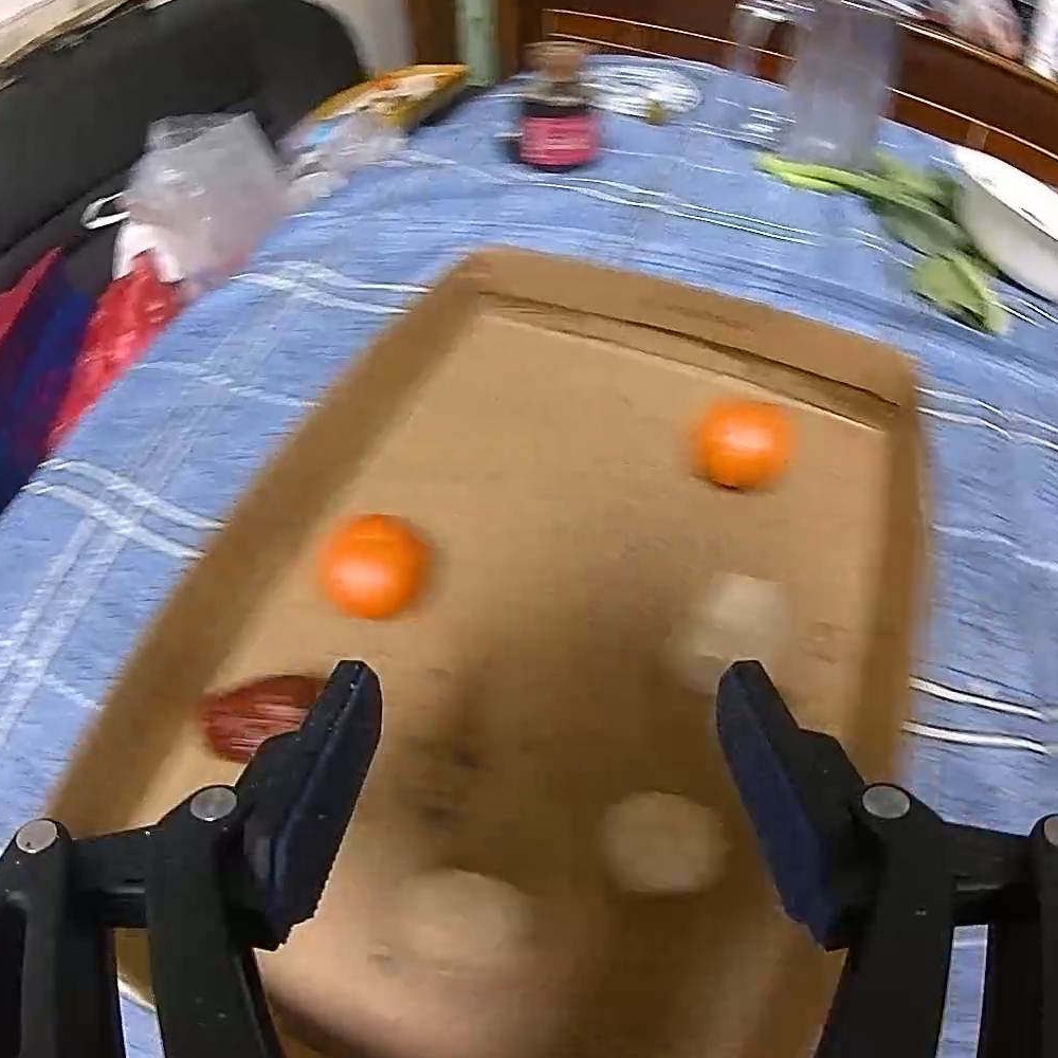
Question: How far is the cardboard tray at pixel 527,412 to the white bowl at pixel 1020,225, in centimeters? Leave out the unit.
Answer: 33.2

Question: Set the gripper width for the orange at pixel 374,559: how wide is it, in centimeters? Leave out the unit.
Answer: 3.3

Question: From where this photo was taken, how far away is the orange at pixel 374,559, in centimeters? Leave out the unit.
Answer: 19.1

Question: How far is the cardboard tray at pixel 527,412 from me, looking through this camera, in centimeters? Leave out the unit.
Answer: 26.3

